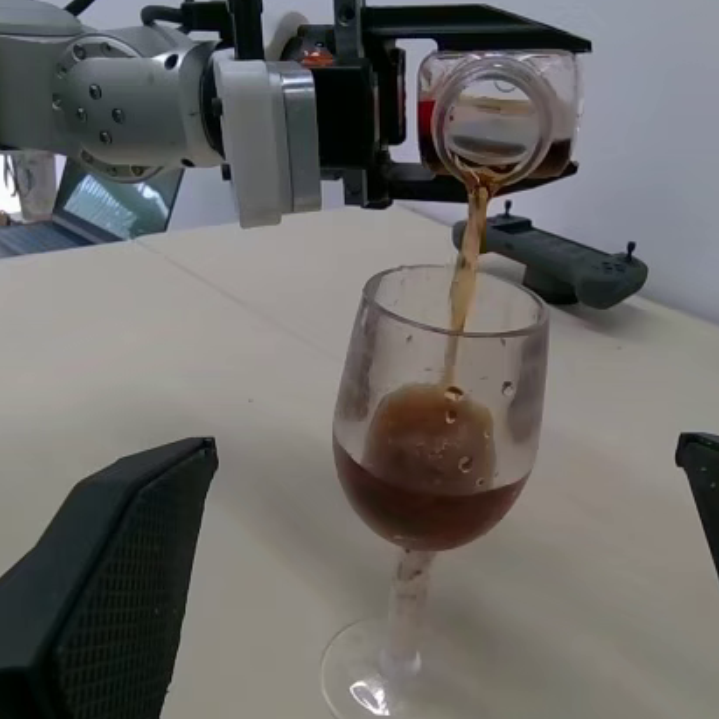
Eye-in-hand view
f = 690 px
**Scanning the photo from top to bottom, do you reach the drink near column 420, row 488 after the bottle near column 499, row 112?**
Yes

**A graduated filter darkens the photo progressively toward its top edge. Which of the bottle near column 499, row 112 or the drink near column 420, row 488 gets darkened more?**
The bottle

